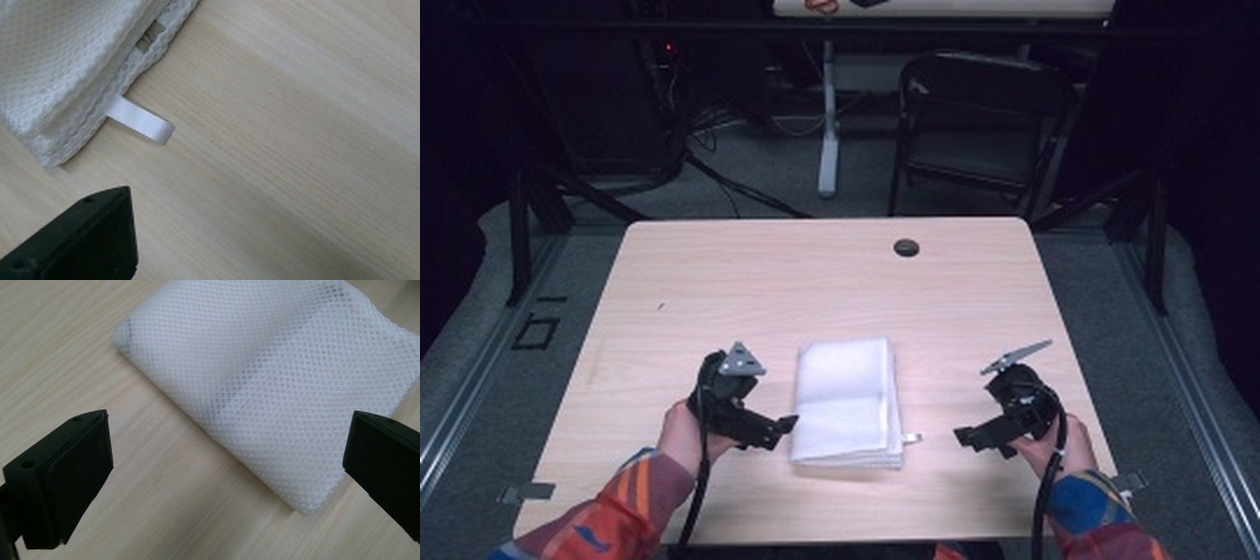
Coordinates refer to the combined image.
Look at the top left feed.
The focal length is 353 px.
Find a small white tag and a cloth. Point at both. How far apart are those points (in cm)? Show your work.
Small white tag: pixel (141, 120), depth: about 16.1 cm
Cloth: pixel (44, 58), depth: about 14.3 cm
Offset across the image: about 4.1 cm
Depth offset = 16.1 - 14.3 = 1.8 cm
Distance = sqrt(offset across the image^2 + depth offset^2) = sqrt(4.1^2 + 1.8^2) = 4.5 cm
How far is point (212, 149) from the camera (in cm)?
15.8
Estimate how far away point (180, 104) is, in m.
0.164
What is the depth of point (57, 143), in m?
0.159
